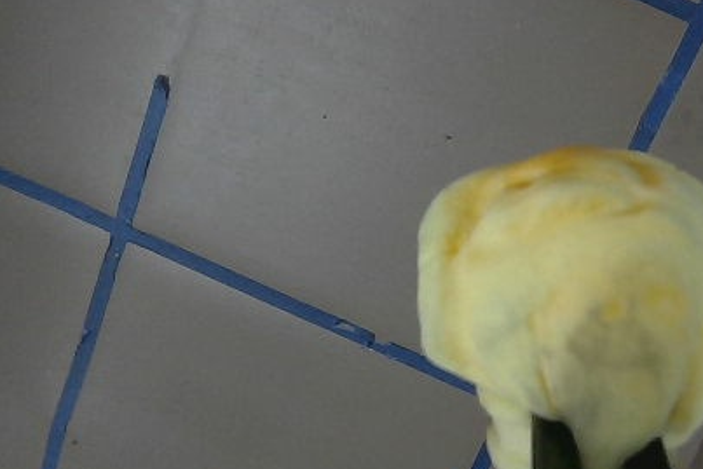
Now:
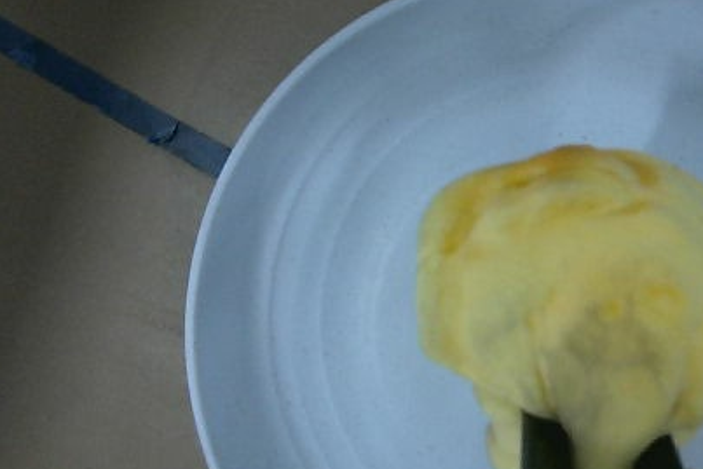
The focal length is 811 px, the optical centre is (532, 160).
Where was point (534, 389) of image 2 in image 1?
moved
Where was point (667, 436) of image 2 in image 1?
on the gripper
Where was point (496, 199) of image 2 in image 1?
moved
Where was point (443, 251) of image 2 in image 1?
moved
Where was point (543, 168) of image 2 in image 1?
moved
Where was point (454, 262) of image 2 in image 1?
moved
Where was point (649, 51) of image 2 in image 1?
out of view
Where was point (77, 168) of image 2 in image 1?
out of view
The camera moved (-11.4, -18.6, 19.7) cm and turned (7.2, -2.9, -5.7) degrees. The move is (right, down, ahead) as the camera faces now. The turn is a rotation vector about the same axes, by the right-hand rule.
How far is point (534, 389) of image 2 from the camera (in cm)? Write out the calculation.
In image 1: it moved, so can't triangulate
Depth by eye: about 14.1 cm
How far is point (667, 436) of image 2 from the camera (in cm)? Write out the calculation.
In image 1: it moves with the camera, so can't triangulate
Depth by eye: about 14.2 cm
